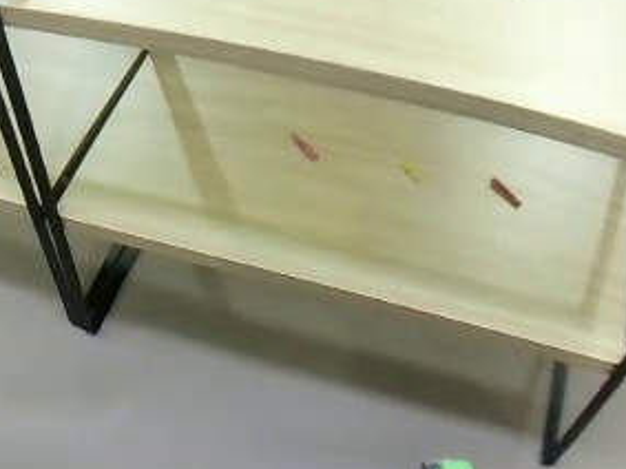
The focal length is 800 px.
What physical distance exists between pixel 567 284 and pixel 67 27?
1.142 feet

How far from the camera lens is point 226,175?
1.830ft

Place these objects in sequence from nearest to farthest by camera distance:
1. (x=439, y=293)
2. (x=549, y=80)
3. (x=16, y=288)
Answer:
(x=549, y=80) < (x=439, y=293) < (x=16, y=288)

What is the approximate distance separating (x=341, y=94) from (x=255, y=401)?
0.25 meters

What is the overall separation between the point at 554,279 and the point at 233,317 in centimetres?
27.8

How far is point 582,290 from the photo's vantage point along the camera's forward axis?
51.2 cm

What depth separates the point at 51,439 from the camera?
0.59m

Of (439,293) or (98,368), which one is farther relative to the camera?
(98,368)

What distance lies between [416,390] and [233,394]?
14.9cm

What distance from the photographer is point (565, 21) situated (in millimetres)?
397

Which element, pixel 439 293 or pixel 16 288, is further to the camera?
pixel 16 288

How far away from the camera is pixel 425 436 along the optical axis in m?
0.61

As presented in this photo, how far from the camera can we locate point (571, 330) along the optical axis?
1.618ft

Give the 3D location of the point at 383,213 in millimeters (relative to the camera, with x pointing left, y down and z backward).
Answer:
(-48, -14, -542)

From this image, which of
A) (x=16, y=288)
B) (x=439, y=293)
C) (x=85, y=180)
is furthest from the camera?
(x=16, y=288)

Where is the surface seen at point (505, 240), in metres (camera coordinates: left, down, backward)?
(-0.131, 0.003, -0.533)

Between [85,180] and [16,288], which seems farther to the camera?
[16,288]

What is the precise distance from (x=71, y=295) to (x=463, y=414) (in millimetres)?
328

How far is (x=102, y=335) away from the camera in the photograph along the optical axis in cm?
65.4

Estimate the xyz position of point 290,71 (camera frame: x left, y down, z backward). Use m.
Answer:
(0.009, -0.077, -0.374)

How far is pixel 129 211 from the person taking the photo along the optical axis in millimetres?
534

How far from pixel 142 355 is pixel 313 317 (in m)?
0.15

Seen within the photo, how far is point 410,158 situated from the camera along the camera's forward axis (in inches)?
22.63
